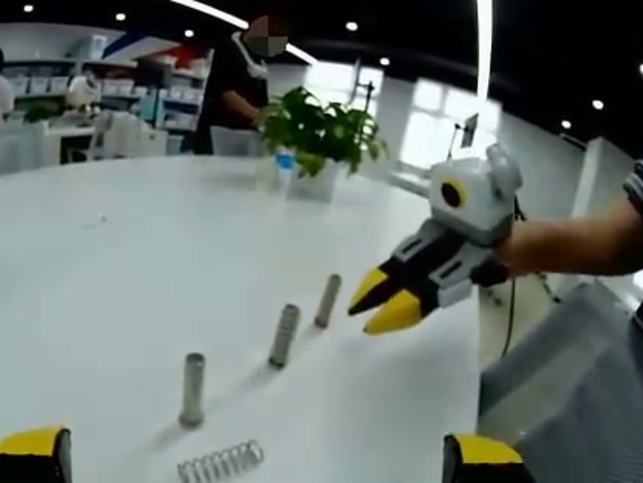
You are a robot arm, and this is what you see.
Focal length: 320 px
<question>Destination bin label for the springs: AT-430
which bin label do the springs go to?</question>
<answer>AT-430</answer>
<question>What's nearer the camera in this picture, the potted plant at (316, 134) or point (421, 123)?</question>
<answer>Going with the potted plant at (316, 134).</answer>
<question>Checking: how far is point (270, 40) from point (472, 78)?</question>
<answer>They're about 163.5 in apart.</answer>
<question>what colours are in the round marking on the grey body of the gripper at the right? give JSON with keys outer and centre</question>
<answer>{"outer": "yellow", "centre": "black"}</answer>
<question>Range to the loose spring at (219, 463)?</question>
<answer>The camera is 6.1 in from the loose spring at (219, 463).</answer>
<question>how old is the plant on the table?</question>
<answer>Can't tell the plant's age from a photo.</answer>
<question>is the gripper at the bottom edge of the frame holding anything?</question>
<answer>No, its fingers are apart with nothing gripped between them.</answer>
